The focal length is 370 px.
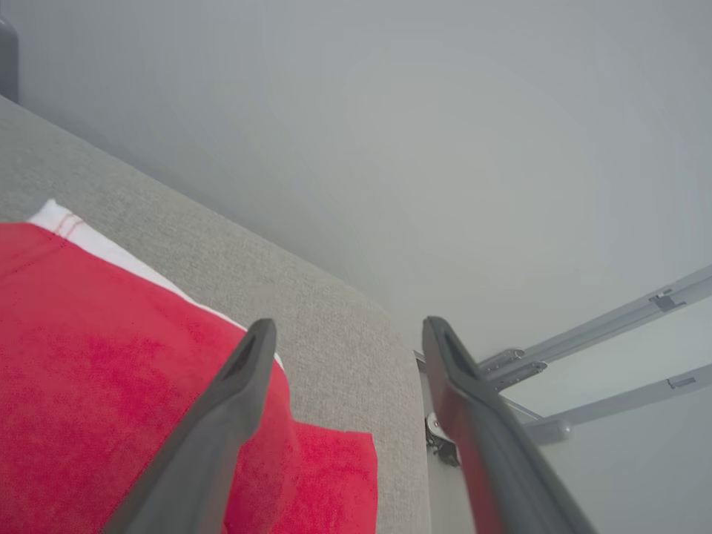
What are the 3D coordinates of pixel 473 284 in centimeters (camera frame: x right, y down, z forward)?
(19.2, 2.9, 60.4)

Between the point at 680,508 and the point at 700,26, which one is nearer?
the point at 700,26

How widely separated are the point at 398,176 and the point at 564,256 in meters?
0.274

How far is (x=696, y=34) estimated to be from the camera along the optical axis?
356mm

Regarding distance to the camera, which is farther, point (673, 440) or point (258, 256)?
point (673, 440)

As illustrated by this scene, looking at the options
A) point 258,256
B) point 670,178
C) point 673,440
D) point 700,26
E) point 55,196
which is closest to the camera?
point 55,196

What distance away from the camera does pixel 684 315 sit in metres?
0.570

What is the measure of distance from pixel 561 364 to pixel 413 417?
0.549m

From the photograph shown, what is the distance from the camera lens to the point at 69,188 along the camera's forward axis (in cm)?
22.2

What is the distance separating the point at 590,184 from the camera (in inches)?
18.46

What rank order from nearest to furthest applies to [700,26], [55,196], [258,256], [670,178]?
[55,196] < [258,256] < [700,26] < [670,178]

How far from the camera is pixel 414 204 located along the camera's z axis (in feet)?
1.719

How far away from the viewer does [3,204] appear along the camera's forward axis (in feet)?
0.623

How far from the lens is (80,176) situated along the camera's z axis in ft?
0.762

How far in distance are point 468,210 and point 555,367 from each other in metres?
0.405

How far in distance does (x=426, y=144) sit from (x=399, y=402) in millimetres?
318

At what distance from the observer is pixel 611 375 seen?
685mm

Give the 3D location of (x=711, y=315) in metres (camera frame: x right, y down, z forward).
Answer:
(0.550, 0.075, 0.558)

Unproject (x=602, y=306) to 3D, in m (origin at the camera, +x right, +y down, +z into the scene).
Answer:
(0.393, 0.064, 0.587)

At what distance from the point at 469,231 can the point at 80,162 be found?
46.3 cm

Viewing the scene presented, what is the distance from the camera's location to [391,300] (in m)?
0.653

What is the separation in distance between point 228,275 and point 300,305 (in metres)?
0.058

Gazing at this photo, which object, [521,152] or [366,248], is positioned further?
[366,248]
